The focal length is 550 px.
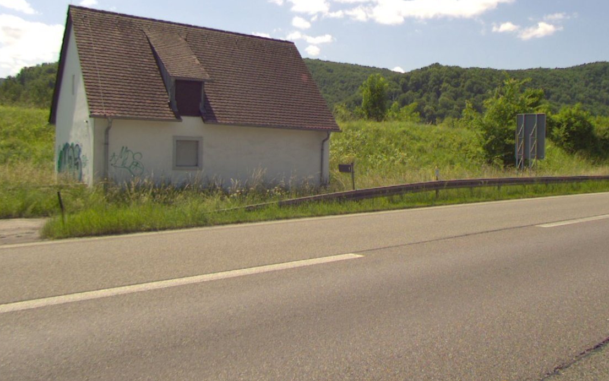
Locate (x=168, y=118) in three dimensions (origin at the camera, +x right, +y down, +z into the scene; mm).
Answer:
(-4807, -2459, 19158)

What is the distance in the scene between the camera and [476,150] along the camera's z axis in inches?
1268

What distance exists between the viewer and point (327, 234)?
10699mm

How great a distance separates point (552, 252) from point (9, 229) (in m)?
10.9

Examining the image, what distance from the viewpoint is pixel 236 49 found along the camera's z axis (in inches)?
938

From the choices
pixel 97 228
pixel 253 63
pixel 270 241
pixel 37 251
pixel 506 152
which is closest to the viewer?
pixel 37 251

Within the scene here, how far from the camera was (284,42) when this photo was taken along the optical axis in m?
26.0

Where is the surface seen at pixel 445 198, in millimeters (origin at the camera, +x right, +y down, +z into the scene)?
(4748, 254, 18462)

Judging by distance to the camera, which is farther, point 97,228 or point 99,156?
point 99,156

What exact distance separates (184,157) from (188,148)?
34cm

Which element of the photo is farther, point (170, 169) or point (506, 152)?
point (506, 152)

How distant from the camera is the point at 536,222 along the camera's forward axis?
41.5 feet

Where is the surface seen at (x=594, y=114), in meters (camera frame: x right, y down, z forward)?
(22.95, -5.78, 43.13)

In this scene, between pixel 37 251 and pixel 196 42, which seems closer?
pixel 37 251

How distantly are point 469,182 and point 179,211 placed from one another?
11508mm

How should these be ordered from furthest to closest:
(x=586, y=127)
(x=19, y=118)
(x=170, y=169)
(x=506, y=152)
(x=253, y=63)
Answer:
1. (x=586, y=127)
2. (x=506, y=152)
3. (x=19, y=118)
4. (x=253, y=63)
5. (x=170, y=169)

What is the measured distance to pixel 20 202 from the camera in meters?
15.4

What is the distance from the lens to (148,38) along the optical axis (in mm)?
21209

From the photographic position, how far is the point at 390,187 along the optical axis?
56.3ft

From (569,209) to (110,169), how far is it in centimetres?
1470

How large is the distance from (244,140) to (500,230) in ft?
40.6

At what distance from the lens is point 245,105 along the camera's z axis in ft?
70.9

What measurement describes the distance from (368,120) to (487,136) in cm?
899
